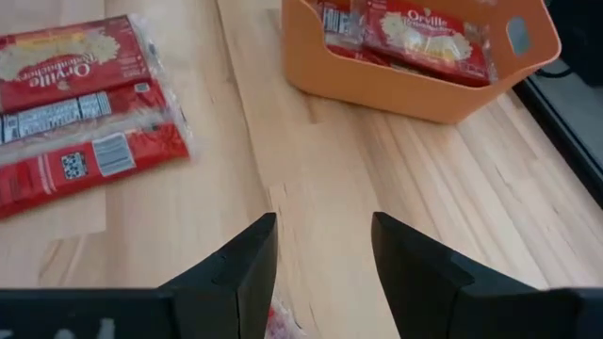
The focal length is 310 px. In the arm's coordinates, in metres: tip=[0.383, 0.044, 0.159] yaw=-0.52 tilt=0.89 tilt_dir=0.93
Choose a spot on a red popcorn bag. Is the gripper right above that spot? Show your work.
Red popcorn bag: pixel (436, 42)
Where the gripper would land: (280, 294)
Error right in the image ≈ 0.168 m
Error up in the image ≈ 0.269 m
Image right, in the arm's axes = (cos(yaw), sin(yaw)) = (cos(-0.52), sin(-0.52)) = (0.868, -0.497)
Image up, in the arm's axes = (-sin(yaw), cos(yaw)) = (0.497, 0.868)
Move = error right · image right + error up · image up = 0.168 · (0.868, -0.497) + 0.269 · (0.497, 0.868) = (0.280, 0.150) m
Target = tip + move = (0.383, 0.044) + (0.280, 0.150) = (0.663, 0.194) m
Distance to move = √(0.280² + 0.150²) = 0.318 m
Lined up (within 0.02 m)? 0.318 ≥ 0.02, so no
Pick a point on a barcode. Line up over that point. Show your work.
Barcode: pixel (111, 149)
Where the gripper would land: (280, 294)
Error right in the image ≈ -0.159 m
Error up in the image ≈ 0.115 m
Image right, in the arm's axes = (cos(yaw), sin(yaw)) = (cos(-0.52), sin(-0.52)) = (0.868, -0.497)
Image up, in the arm's axes = (-sin(yaw), cos(yaw)) = (0.497, 0.868)
Move = error right · image right + error up · image up = -0.159 · (0.868, -0.497) + 0.115 · (0.497, 0.868) = (-0.081, 0.179) m
Target = tip + move = (0.383, 0.044) + (-0.081, 0.179) = (0.302, 0.223) m
Distance to move = √((-0.081)² + 0.179²) = 0.196 m
Already lined up (within 0.02 m)? 0.196 ≥ 0.02, so no
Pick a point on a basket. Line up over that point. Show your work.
Basket: pixel (334, 76)
Where the gripper would land: (280, 294)
Error right in the image ≈ 0.045 m
Error up in the image ≈ 0.210 m
Image right, in the arm's axes = (cos(yaw), sin(yaw)) = (cos(-0.52), sin(-0.52)) = (0.868, -0.497)
Image up, in the arm's axes = (-sin(yaw), cos(yaw)) = (0.497, 0.868)
Move = error right · image right + error up · image up = 0.045 · (0.868, -0.497) + 0.210 · (0.497, 0.868) = (0.143, 0.160) m
Target = tip + move = (0.383, 0.044) + (0.143, 0.160) = (0.526, 0.204) m
Distance to move = √(0.143² + 0.160²) = 0.215 m
Already lined up (within 0.02 m)? 0.215 ≥ 0.02, so no
